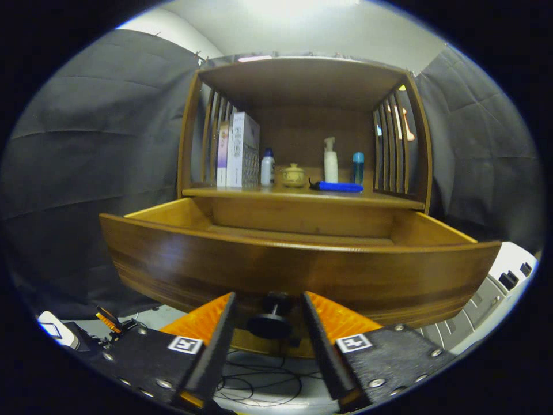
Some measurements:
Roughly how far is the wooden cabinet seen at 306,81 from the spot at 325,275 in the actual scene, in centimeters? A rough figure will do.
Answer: About 57 centimetres
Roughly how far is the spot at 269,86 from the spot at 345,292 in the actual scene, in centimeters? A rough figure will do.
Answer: About 61 centimetres
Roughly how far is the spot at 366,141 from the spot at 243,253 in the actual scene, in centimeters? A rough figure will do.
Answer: About 68 centimetres
